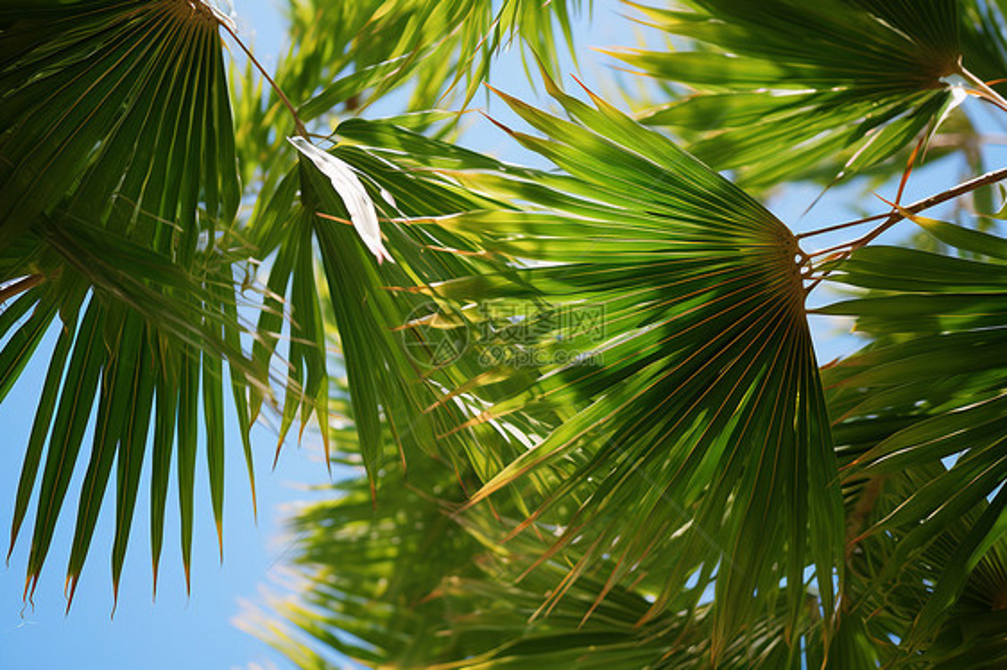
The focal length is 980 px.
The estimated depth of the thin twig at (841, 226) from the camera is 1.30 metres.
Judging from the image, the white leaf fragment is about 0.20 metres long.
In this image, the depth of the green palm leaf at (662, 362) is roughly 1.36 metres.
